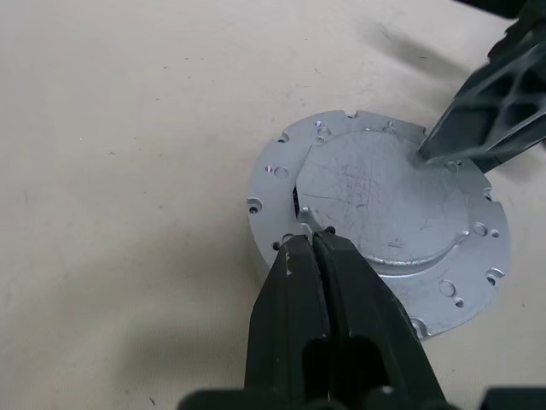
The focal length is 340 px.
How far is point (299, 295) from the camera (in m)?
0.067
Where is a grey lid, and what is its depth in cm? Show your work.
Location: (385, 206)
Opposite edges: (259, 156), (505, 273)
Span in the image = √((505 − 259)² + (273 − 156)²) = 272 px
True span ≈ 9.0 cm
Depth = focal length × true span / span in the image = 340 × 9.0 / 272 = 11.2 cm
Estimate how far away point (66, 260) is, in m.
0.116
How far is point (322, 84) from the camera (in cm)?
18.8
